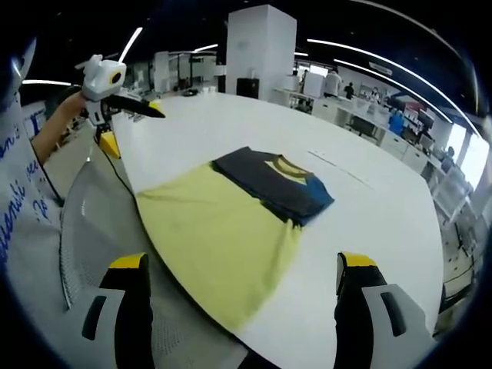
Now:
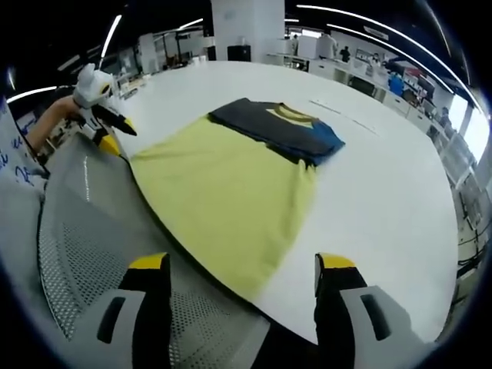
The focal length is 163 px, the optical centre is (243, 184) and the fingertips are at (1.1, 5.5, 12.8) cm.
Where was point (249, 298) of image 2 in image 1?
[231, 330]
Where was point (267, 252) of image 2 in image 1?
[250, 298]
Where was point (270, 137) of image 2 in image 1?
[265, 194]
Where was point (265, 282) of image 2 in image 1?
[247, 320]
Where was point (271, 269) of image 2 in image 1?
[253, 311]
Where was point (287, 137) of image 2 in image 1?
[280, 194]
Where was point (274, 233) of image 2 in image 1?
[257, 284]
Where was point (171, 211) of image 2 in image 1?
[173, 255]
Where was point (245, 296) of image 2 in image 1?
[228, 328]
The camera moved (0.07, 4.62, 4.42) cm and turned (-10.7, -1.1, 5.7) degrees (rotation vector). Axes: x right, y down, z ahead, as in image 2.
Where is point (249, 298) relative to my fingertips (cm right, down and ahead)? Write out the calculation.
Same point in image 1: (231, 330)
Lens distortion: too large to triangulate
Depth ≈ 14.8 cm
Right of the camera ≈ 0.7 cm
Down from the camera ≈ 12.6 cm
Offset = (right, down, depth) − fingertips = (0.7, 12.6, 14.8) − (1.1, 5.5, 12.8) = (-0.4, 7.1, 2.0) cm
Between the fingers? no
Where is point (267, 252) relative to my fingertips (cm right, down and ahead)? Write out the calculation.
Same point in image 1: (250, 298)
Lens distortion: too large to triangulate
Depth ≈ 18.3 cm
Right of the camera ≈ 3.0 cm
Down from the camera ≈ 8.2 cm
Offset = (right, down, depth) − fingertips = (3.0, 8.2, 18.3) − (1.1, 5.5, 12.8) = (1.9, 2.7, 5.5) cm
Between the fingers? no
